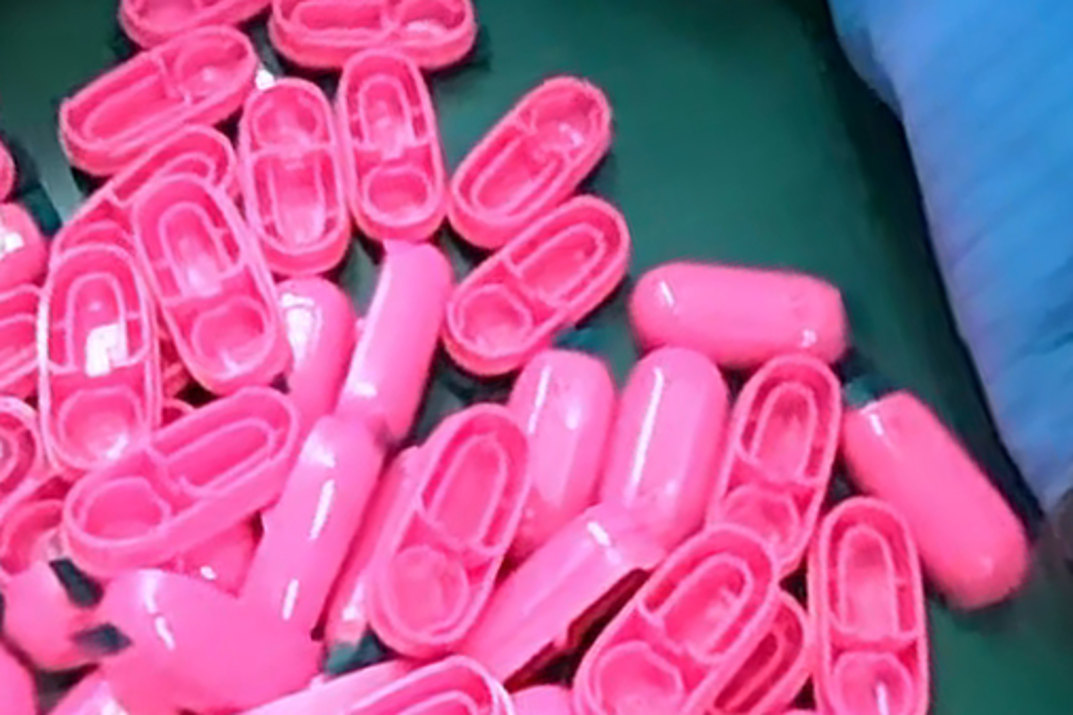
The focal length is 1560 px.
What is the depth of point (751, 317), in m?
0.238
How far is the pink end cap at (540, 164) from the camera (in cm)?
25.7
